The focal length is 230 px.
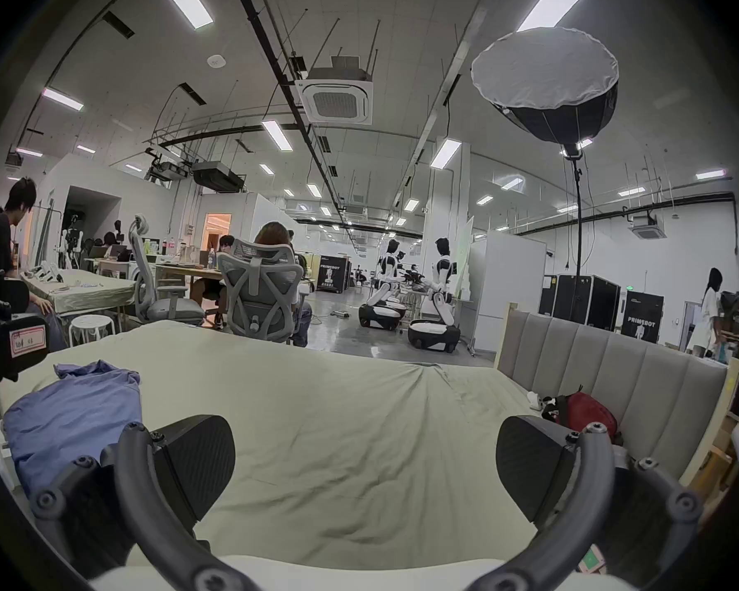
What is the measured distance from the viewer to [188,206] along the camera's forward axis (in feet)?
18.433

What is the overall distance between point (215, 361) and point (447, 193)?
634.4 cm

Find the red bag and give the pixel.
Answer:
(588,413)

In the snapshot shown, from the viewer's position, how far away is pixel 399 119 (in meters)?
4.785

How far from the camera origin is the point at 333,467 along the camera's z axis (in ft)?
1.326

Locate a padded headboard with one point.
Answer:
(614, 371)

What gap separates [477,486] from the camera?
0.360 meters

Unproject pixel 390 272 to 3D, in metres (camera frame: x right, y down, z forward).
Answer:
(0.349, -0.377, 3.834)

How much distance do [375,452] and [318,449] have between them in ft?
0.433

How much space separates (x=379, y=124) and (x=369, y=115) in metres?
3.072

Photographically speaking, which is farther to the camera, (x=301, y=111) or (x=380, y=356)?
(x=301, y=111)

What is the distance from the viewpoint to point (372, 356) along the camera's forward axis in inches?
100.10

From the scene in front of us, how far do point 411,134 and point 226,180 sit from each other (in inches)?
212.05

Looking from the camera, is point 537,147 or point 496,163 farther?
point 496,163

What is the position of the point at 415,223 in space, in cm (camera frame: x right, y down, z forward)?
(153.4, -238.4, 745.0)

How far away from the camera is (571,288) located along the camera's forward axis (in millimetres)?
3101

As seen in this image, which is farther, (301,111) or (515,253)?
(301,111)

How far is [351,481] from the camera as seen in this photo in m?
0.370

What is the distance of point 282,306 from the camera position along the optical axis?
1.421 metres
